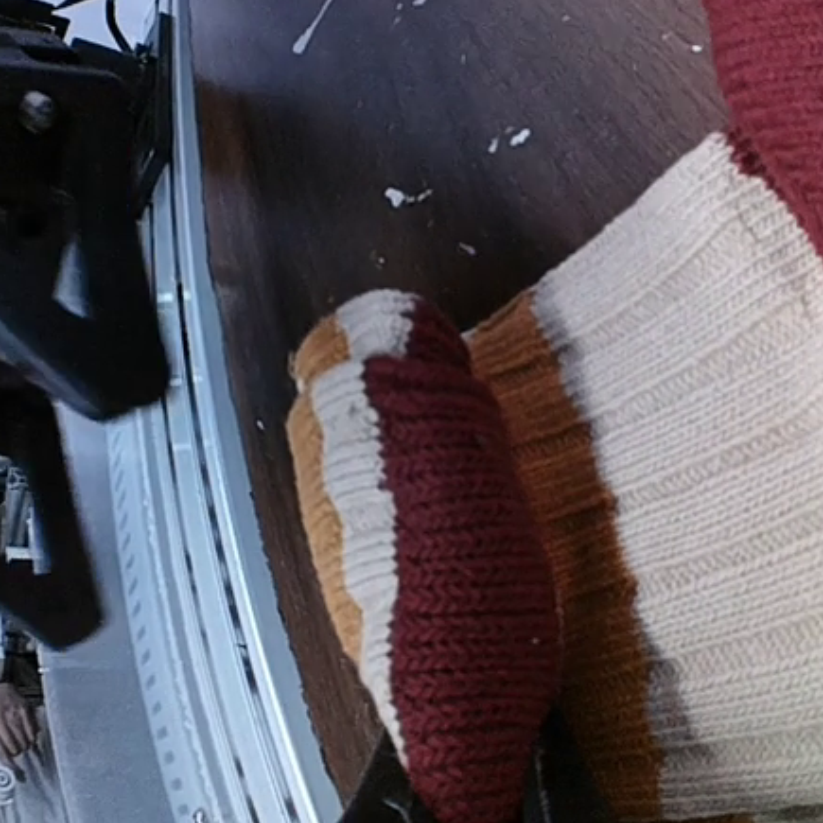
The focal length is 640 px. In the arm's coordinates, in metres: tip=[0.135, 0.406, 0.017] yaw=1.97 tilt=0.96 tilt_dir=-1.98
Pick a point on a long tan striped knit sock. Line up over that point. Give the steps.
Long tan striped knit sock: at (782, 398)
Where the gripper would land: (508, 701)
Gap right in the image: about 0.049 m
Gap up in the image: about 0.044 m
Image right, in the arm's axes = (cos(yaw), sin(yaw)) = (cos(1.97), sin(1.97)) = (-0.389, 0.921)
Image up, in the arm's axes = (-sin(yaw), cos(yaw)) = (-0.921, -0.389)
Move = gap right * image right + gap up * image up = 0.049 * (-0.389, 0.921) + 0.044 * (-0.921, -0.389) = (-0.060, 0.028) m
Goal = tip + move = (0.135, 0.406) + (-0.060, 0.028) = (0.075, 0.434) m
Distance to move = sqrt((-0.060)^2 + 0.028^2) = 0.066 m
Lined up before moving (within 0.02 m)? 0.066 >= 0.02, so no
